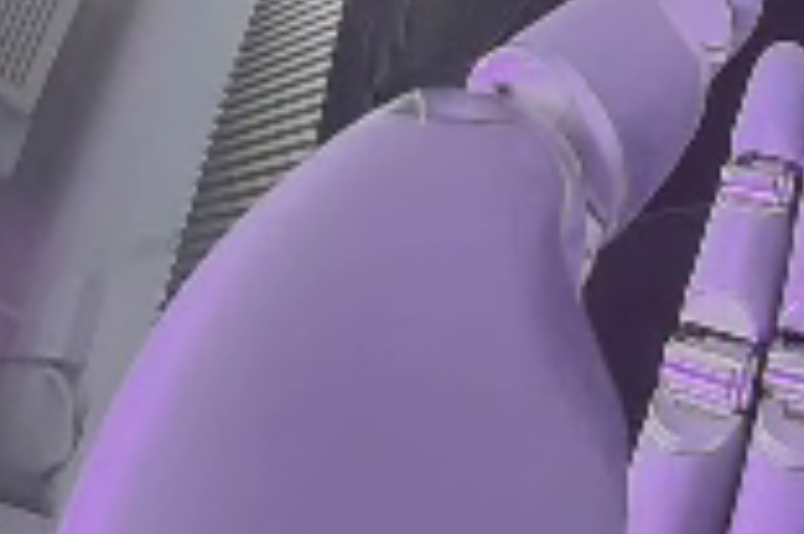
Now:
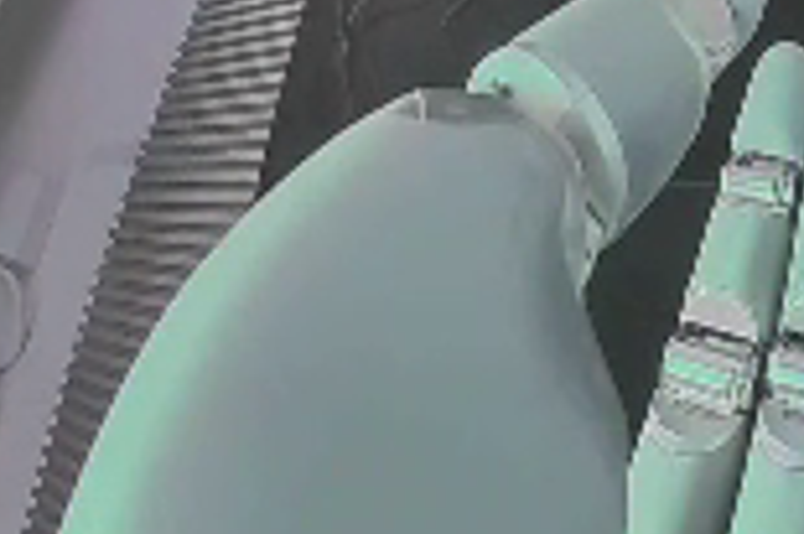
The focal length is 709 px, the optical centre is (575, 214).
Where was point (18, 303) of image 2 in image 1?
[68, 401]
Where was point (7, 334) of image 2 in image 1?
[59, 433]
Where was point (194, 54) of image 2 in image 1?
[225, 140]
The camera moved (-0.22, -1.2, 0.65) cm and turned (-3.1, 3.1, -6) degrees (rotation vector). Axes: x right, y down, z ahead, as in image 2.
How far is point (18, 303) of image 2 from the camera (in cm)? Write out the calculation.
Same point in image 1: (68, 401)
Lens distortion: too large to triangulate
Depth by eye ≈ 133.9 cm
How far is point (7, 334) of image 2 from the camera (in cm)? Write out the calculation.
Same point in image 1: (59, 433)
Lens distortion: too large to triangulate
Depth by eye ≈ 130.7 cm
